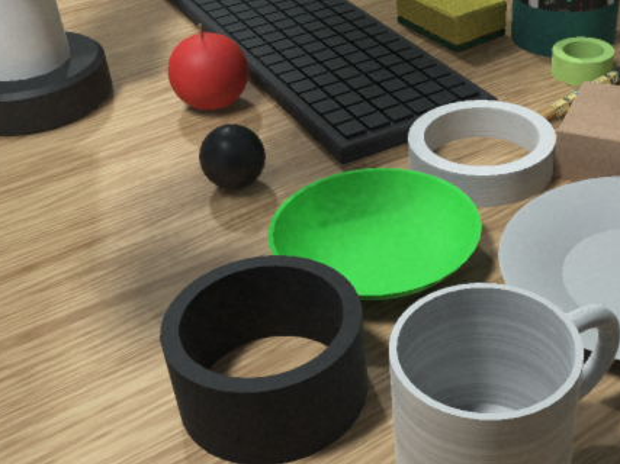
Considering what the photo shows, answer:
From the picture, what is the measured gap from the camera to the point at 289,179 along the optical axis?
23.22 inches

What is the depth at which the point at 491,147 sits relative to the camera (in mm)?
598

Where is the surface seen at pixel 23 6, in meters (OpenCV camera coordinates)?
(-0.202, -0.161, 0.641)

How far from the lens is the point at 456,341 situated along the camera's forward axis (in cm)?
38.5

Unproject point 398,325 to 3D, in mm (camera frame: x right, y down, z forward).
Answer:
(36, 38, 354)

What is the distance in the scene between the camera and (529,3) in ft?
2.258

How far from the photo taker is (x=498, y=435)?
314 millimetres

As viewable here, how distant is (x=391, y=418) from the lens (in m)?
0.414

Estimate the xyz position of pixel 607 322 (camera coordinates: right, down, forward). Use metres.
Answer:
(0.127, 0.039, 0.365)

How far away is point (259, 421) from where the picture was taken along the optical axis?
0.382 meters

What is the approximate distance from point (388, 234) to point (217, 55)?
0.210 meters

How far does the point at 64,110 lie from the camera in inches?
26.32

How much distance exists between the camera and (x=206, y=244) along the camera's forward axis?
0.540m
